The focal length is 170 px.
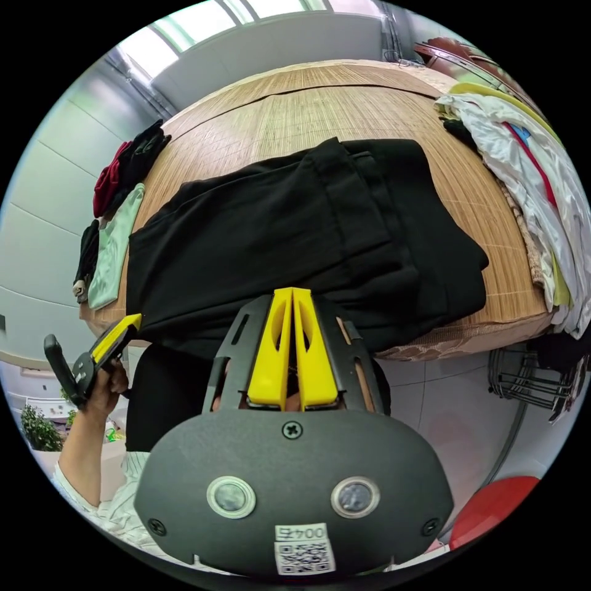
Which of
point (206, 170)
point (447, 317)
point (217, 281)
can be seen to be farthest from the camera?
point (206, 170)

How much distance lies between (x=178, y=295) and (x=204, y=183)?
0.203 m

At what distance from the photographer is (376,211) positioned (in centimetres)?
15.2

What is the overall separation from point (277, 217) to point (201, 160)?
1.265ft

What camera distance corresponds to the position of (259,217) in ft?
0.658

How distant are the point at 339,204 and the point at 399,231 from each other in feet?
0.231

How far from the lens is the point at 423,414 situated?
2.040ft

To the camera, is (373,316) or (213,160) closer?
(373,316)

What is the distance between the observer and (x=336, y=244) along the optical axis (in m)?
0.166

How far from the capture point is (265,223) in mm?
196

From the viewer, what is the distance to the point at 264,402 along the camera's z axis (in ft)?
0.194

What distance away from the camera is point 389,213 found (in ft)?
0.510

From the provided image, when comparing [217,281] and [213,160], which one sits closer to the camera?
[217,281]

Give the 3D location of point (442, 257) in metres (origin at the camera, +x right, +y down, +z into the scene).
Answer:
(0.154, -0.045, 0.137)

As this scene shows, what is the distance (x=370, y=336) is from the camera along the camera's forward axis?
147mm

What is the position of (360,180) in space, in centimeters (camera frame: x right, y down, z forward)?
(7.3, -13.4, 15.8)

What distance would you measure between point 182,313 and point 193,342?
1.64 inches

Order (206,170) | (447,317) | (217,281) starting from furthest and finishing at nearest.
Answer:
(206,170) > (217,281) > (447,317)

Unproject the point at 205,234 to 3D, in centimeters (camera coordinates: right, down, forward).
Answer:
(-13.0, -9.6, 21.9)

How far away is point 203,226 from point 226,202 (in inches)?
1.98

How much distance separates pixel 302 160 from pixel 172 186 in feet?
1.318

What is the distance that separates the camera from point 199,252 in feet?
0.705

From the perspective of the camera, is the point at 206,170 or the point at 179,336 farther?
the point at 206,170
